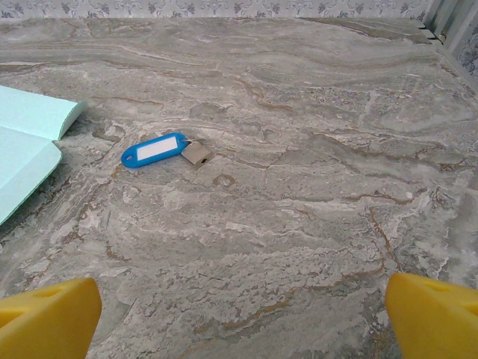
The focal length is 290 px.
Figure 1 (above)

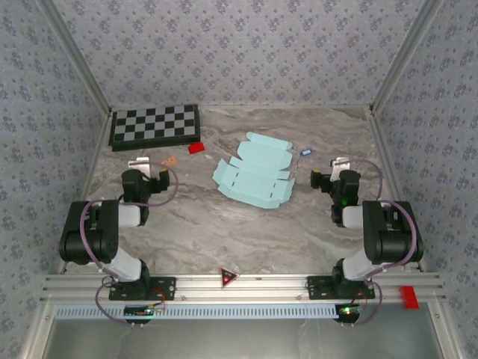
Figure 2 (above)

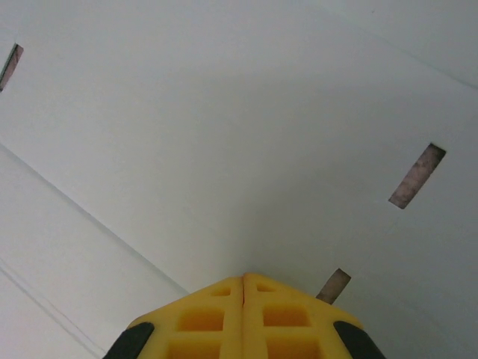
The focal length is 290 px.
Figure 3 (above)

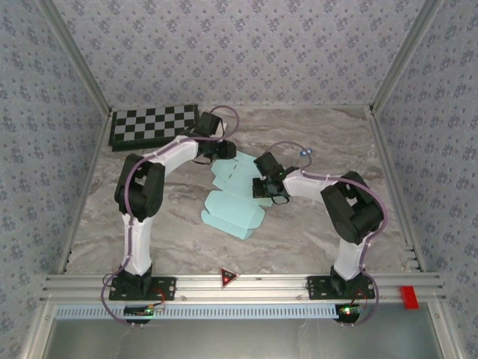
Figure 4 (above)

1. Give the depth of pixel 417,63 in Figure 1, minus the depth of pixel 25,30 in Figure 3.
18.7 cm
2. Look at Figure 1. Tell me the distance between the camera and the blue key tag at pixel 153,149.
approximately 21.0 cm
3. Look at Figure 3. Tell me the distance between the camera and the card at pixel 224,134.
approximately 9.8 cm
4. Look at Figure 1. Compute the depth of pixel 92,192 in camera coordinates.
approximately 19.3 cm
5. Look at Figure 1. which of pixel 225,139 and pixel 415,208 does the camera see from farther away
pixel 225,139
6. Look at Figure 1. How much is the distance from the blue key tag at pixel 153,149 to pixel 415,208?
approximately 18.2 cm
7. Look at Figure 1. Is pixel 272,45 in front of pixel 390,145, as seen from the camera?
no
